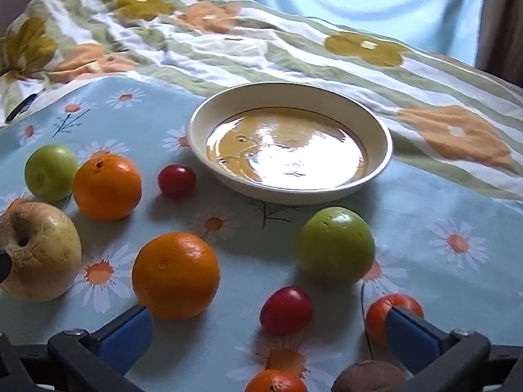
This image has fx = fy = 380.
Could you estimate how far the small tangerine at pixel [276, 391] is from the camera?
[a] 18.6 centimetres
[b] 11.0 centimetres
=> a
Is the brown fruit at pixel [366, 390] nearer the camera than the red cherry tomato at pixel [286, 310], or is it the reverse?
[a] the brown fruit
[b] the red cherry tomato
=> a
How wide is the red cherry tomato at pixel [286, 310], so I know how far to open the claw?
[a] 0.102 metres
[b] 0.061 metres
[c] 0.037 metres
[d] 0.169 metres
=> c
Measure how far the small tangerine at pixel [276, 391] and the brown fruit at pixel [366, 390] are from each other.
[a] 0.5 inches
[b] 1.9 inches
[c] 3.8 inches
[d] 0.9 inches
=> b
